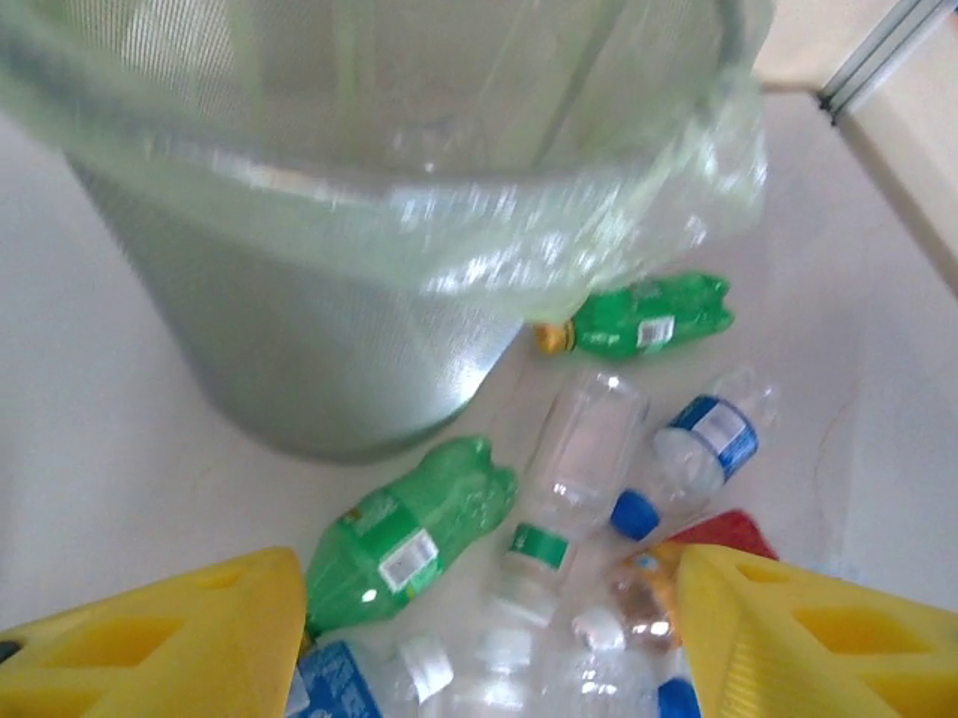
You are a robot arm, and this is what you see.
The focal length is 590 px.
### Which side edge of the frame is the green bottle at <653, 314> farthest from: left or right?
left

### Does the left side of the frame lie nearer to the green bottle at <653, 314> than the right side does?
no

